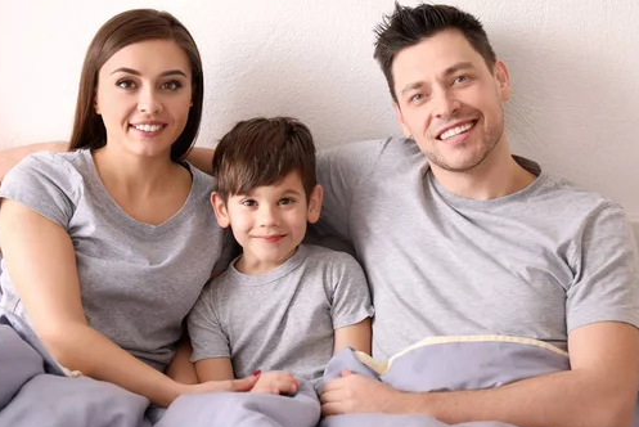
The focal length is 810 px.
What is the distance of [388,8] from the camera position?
5.46 ft

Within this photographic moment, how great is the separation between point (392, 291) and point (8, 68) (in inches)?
39.3

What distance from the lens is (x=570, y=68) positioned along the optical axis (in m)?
1.66

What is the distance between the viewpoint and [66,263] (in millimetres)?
1380

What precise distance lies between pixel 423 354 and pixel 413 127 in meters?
0.41

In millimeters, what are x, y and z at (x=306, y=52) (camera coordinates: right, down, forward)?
(-27, -341, 1703)

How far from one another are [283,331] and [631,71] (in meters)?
0.88

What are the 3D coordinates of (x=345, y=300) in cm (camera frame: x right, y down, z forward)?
(5, 16, 149)

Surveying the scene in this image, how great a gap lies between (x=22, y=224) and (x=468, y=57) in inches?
33.0

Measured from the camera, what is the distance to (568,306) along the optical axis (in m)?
1.35

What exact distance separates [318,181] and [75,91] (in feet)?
1.95

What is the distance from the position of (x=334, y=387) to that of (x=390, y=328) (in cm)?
18

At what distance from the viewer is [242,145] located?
57.8 inches

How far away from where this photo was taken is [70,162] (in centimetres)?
147

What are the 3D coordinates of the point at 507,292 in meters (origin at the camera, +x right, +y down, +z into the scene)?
(0.32, 0.14, 1.38)

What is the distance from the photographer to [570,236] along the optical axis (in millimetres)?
1375

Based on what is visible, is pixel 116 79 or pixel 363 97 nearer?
pixel 116 79

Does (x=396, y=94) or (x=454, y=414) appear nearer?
(x=454, y=414)

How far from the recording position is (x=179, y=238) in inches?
59.2

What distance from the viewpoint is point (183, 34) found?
153 centimetres

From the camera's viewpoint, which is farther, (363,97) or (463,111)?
(363,97)
